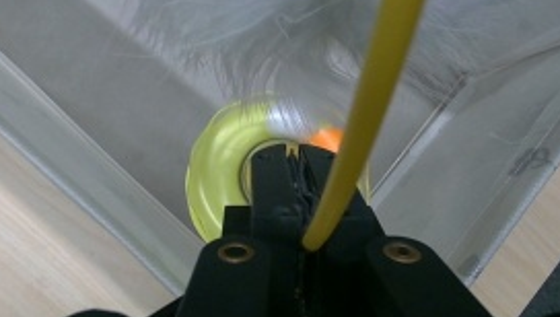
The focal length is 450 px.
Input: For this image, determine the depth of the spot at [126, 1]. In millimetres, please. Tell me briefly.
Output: I'd estimate 388 mm.
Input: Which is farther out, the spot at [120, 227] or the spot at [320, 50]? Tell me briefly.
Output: Looks like the spot at [320, 50].
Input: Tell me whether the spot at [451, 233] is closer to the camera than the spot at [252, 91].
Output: yes
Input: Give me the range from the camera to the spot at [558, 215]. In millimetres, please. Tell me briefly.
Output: Around 409 mm.
